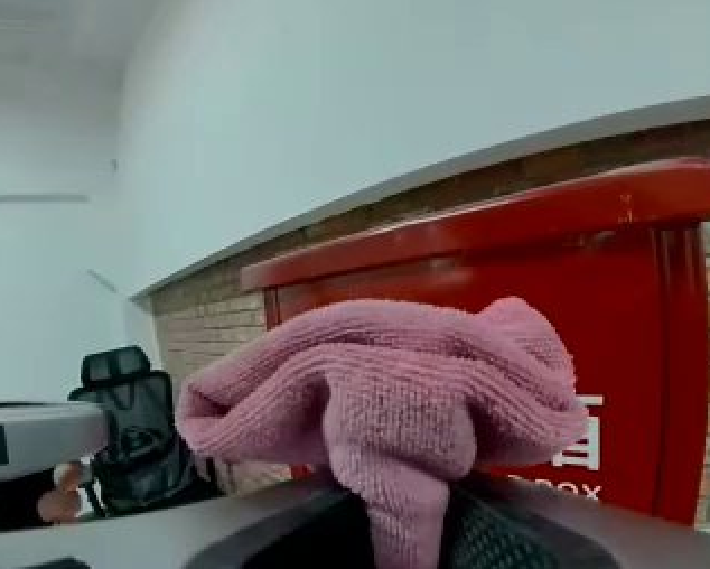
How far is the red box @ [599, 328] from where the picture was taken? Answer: 12.5 centimetres
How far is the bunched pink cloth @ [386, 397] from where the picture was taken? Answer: 7.3 centimetres
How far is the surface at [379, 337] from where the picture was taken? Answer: 8.0 centimetres
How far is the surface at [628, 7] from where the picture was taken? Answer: 28.8 centimetres
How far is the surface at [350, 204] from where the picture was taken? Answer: 72.3 centimetres
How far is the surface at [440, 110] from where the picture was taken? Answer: 50.3 centimetres
